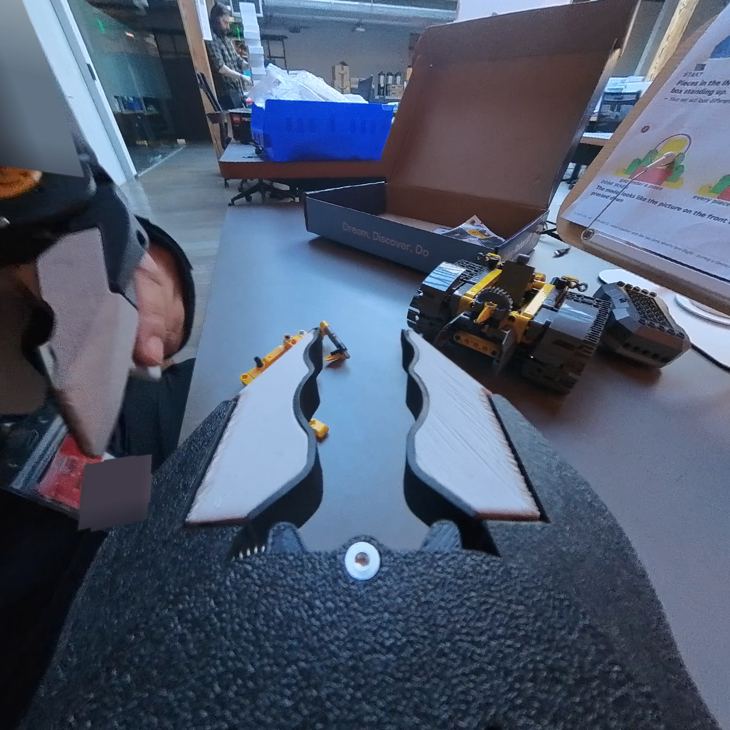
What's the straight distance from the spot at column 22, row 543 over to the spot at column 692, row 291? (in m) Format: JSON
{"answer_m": 0.540}
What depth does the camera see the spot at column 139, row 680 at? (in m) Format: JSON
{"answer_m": 0.039}
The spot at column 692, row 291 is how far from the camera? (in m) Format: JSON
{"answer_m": 0.273}
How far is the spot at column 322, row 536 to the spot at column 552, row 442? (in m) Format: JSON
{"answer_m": 0.172}
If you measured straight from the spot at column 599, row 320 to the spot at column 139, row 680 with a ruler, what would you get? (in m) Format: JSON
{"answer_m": 0.320}
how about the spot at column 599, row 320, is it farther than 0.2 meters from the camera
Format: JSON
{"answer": true}
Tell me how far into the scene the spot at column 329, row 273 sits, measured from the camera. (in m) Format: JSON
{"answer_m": 0.429}
